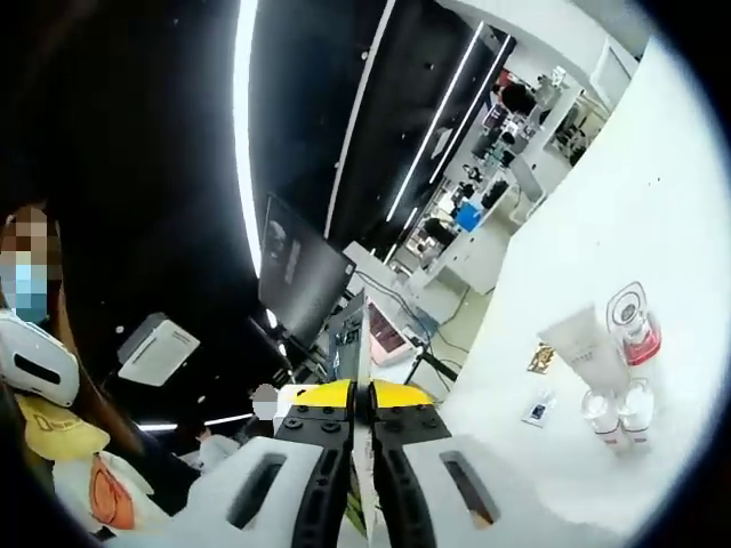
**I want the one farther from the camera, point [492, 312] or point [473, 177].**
Point [473, 177]

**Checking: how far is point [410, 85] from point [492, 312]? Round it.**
3.8 meters

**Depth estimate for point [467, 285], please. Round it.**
3.8 meters

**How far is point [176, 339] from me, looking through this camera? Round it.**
2.0 meters

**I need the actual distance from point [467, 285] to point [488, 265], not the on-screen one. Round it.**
1.2 meters

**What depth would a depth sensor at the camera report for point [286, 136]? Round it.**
2.2 meters

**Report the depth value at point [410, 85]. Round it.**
2.9 meters

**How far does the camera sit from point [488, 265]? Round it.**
2.6 meters

